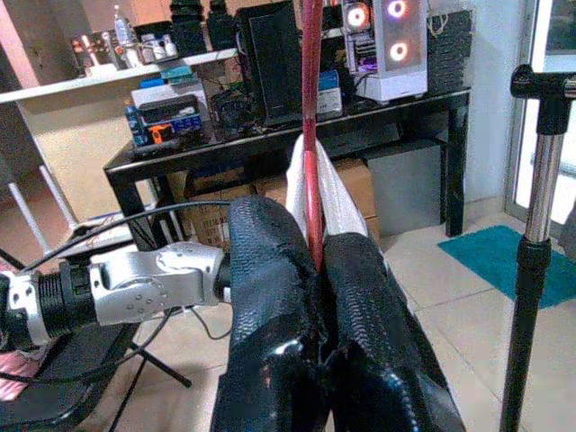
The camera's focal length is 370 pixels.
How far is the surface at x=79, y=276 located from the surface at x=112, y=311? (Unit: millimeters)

42 mm

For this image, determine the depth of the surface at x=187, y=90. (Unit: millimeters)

1513 mm

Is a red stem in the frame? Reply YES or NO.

YES

